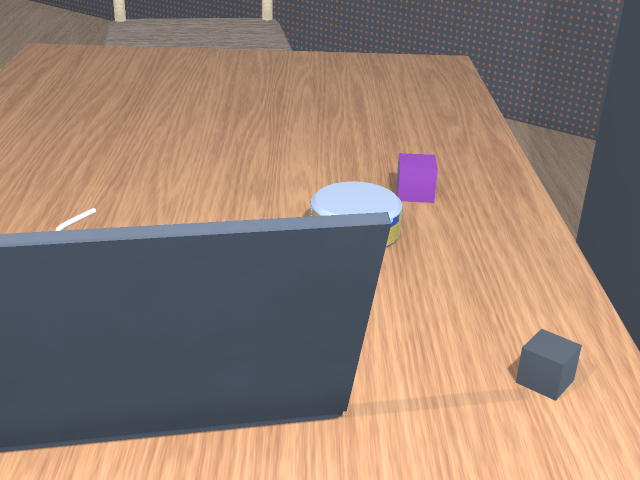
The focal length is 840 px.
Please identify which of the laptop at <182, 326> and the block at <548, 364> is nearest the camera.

The laptop is nearer.

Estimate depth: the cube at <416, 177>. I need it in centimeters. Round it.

I'd say 84 cm.

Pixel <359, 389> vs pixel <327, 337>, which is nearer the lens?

Should be pixel <327, 337>.

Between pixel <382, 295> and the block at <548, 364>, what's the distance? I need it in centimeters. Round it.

16 cm

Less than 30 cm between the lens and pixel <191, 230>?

no

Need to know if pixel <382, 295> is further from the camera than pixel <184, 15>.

no

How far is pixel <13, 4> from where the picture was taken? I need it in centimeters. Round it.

418 cm or so.

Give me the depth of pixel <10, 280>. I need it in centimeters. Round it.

40 cm or so.

